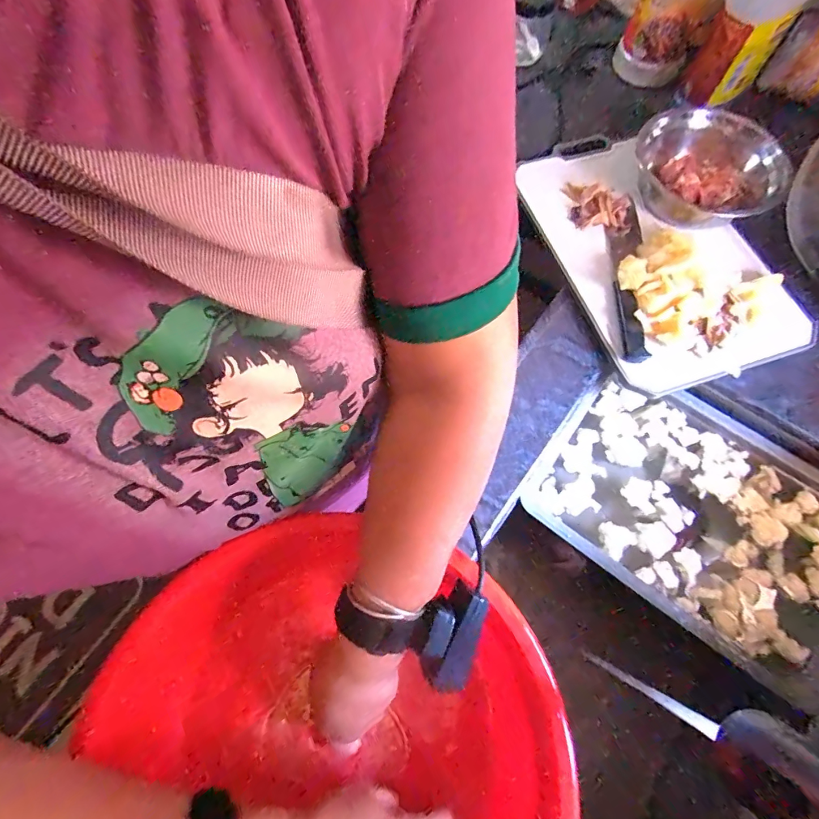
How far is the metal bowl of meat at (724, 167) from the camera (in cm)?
55.0
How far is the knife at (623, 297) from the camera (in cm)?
52.2
